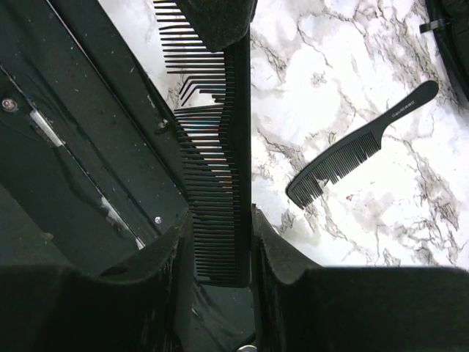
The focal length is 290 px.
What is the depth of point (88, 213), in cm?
26.6
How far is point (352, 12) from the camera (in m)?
0.287
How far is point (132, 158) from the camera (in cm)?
27.0
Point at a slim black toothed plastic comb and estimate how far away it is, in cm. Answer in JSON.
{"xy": [344, 157], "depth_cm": 30.7}
